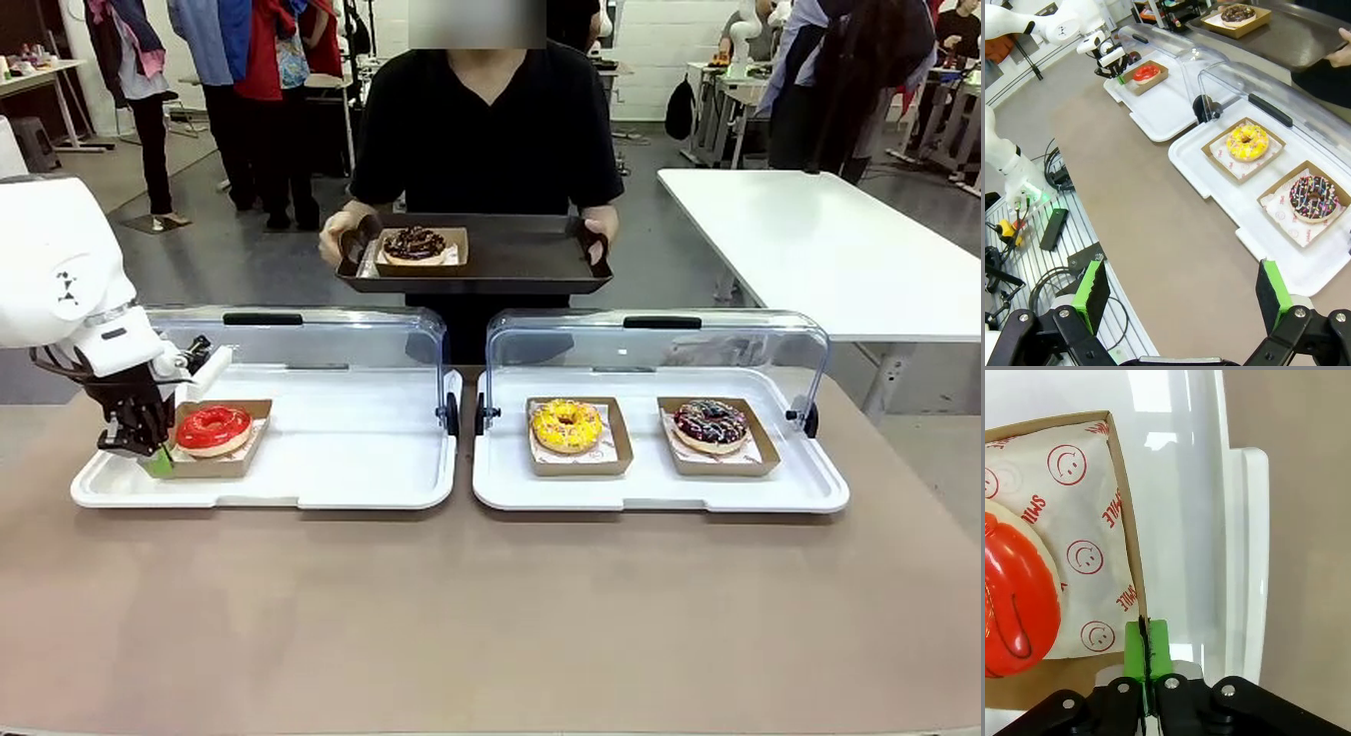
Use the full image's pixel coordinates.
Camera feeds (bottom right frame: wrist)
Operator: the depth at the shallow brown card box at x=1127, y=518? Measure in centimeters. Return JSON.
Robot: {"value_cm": 14.6}
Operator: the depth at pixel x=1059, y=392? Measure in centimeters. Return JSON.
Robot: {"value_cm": 14.3}
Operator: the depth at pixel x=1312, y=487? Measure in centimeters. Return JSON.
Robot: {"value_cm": 17.7}
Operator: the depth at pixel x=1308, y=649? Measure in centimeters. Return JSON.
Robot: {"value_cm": 21.4}
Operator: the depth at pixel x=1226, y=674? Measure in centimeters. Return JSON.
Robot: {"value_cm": 18.9}
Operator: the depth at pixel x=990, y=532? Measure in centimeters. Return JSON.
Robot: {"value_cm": 13.3}
